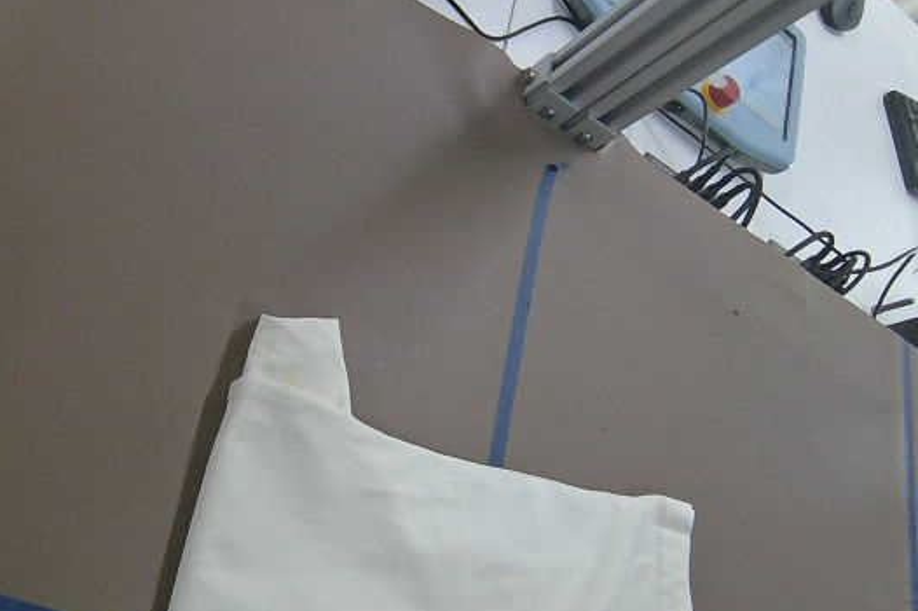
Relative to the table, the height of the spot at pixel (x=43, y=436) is 0 millimeters.
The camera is 343 millimeters above the table.
